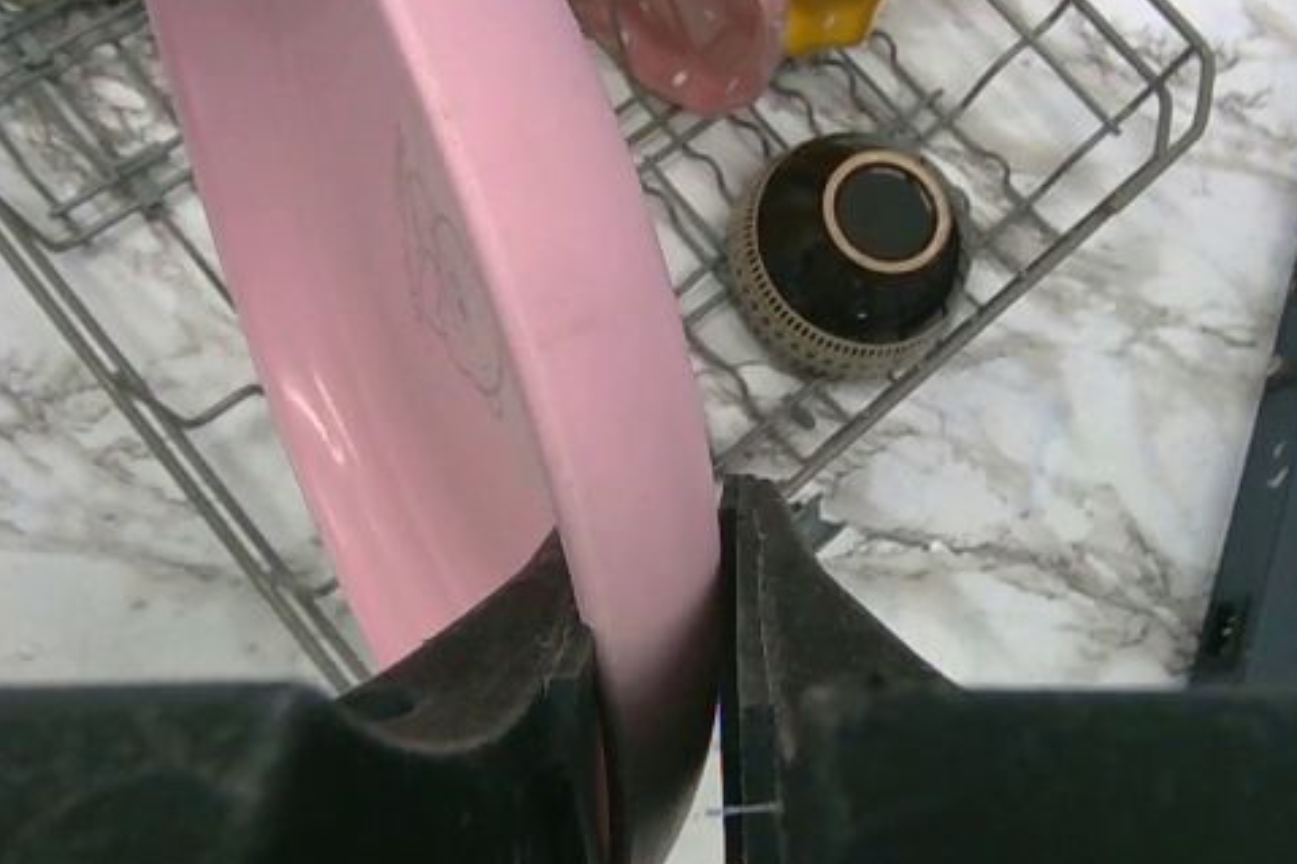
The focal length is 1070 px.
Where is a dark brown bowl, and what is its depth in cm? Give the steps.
Location: (843, 250)
Opposite edges: (847, 136), (847, 377)
Span in the image = 377 - 136 = 241 px
Real span ~ 10.3 cm
Depth = focal length * real span / span in the image = 1070 * 10.3 / 241 = 45.7 cm
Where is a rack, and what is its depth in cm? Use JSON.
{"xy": [50, 112], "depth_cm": 45.6}
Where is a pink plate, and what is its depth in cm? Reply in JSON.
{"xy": [342, 74], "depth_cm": 19.5}
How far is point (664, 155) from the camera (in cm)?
49.7
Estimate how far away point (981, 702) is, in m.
0.033
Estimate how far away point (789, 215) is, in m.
0.442
